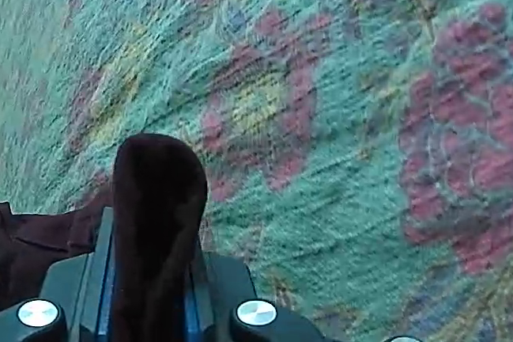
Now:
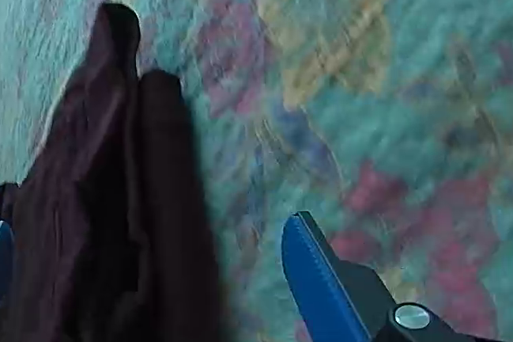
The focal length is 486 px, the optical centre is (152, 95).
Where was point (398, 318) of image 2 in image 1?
on the gripper
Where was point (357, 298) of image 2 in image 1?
on the gripper
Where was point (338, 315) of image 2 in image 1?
on the gripper
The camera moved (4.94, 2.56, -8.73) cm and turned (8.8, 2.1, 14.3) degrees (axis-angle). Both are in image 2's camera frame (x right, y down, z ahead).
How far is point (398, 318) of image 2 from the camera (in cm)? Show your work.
In image 1: it moves with the camera, so can't triangulate
Estimated depth: about 6.8 cm
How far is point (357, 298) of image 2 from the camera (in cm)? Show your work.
In image 1: it moves with the camera, so can't triangulate
Estimated depth: about 7.9 cm
